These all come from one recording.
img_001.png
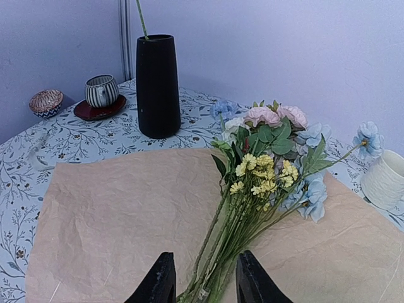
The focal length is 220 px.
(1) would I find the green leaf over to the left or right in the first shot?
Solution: right
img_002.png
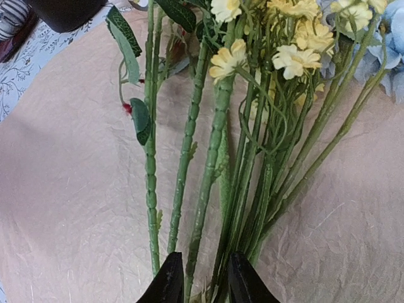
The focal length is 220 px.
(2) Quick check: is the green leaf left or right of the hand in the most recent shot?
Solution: left
